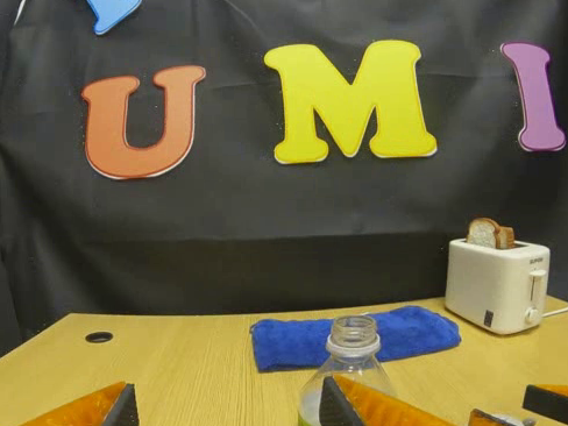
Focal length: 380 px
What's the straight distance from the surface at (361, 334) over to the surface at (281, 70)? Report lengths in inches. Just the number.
25.8
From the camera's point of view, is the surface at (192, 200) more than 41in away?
nope
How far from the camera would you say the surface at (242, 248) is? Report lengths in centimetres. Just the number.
70.2
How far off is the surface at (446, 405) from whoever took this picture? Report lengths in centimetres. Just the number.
34.2
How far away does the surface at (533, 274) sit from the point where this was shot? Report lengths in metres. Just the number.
0.496
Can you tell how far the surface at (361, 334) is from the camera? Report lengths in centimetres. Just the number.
17.1
